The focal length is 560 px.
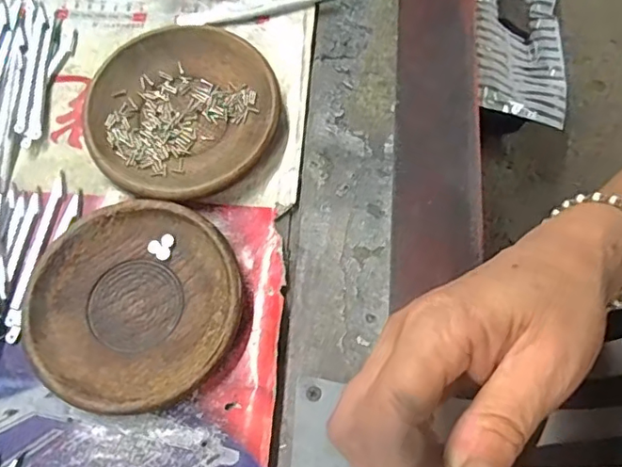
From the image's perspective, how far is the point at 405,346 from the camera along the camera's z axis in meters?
0.19

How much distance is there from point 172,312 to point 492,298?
0.17 meters

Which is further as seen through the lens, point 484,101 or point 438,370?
point 484,101

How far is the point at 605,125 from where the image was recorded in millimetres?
1078

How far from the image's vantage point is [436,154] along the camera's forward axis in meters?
0.34

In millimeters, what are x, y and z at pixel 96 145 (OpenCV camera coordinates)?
(-126, -51, 323)

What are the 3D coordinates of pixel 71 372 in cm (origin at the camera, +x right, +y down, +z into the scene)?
(-12.4, 7.2, 27.6)

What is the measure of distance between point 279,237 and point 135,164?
96 mm

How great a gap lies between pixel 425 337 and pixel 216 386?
0.14 metres

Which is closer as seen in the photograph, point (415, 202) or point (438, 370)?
point (438, 370)

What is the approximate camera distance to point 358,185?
332 mm

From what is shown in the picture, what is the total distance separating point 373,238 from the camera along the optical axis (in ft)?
1.05

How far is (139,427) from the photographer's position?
275 mm

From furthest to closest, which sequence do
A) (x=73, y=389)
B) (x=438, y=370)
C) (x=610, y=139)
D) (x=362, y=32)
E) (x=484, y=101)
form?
(x=610, y=139), (x=484, y=101), (x=362, y=32), (x=73, y=389), (x=438, y=370)

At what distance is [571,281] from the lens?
21.1cm

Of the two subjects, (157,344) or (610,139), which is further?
(610,139)

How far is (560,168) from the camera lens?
3.456 ft

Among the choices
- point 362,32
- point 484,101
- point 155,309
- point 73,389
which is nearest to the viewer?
point 73,389

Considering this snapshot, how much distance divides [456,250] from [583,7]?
1.07 meters

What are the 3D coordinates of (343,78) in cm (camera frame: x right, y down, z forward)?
(2.0, -9.5, 35.9)

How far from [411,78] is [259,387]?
0.21 metres

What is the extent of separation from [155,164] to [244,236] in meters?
0.07

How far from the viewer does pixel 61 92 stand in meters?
0.35
